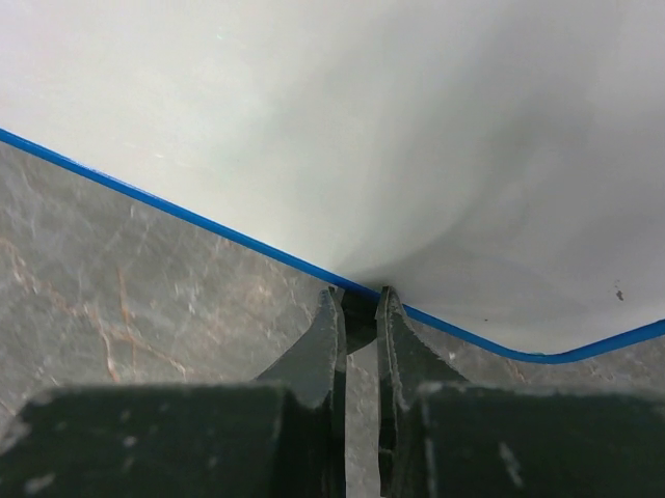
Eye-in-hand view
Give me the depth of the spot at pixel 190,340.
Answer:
182 mm
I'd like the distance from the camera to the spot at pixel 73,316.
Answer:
180 mm
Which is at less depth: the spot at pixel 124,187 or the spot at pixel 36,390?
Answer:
The spot at pixel 124,187
